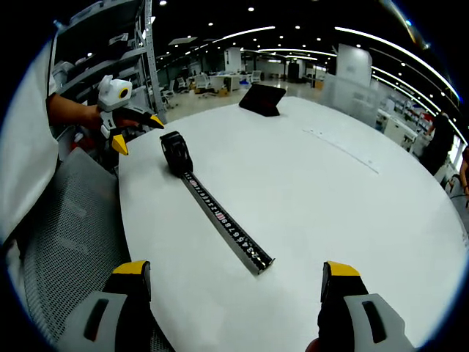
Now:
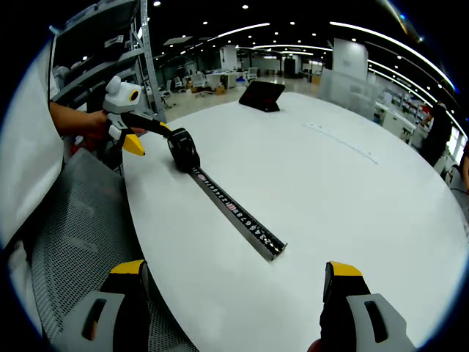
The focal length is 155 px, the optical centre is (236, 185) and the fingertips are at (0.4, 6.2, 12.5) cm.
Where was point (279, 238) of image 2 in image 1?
[266, 252]
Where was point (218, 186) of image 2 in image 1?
[208, 193]
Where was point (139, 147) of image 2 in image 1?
[123, 148]
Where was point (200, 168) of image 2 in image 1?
[192, 173]
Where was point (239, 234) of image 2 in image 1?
[227, 245]
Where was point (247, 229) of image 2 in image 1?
[234, 240]
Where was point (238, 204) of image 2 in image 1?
[227, 214]
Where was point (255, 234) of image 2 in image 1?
[242, 246]
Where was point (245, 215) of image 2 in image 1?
[233, 226]
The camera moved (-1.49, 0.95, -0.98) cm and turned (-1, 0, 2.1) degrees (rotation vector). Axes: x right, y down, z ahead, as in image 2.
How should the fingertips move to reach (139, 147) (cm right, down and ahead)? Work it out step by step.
Match in image 1: (123, 148)
Lens distortion: too large to triangulate
Depth by eye: about 21.2 cm
Right of the camera: about -15.8 cm
Down from the camera: about -6.2 cm
From the fingertips = (right, down, depth) - fingertips = (-15.8, -6.2, 21.2) - (0.4, 6.2, 12.5) = (-16.2, -12.4, 8.7) cm
Between the fingers? no
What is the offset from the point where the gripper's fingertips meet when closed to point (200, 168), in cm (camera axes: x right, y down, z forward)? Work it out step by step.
Match in image 1: (192, 173)
Lens distortion: small
With the camera's turn undone = (192, 173) rotated by (1, 0, -2.1) degrees = (191, 172)
Disparity in x = 191 - 200 = -9 px, too small to triangulate
Depth by eye: about 31.8 cm
Right of the camera: about -7.6 cm
Down from the camera: about -3.7 cm
From the fingertips = (right, down, depth) - fingertips = (-7.6, -3.7, 31.8) - (0.4, 6.2, 12.5) = (-8.0, -9.9, 19.3) cm
Between the fingers? no
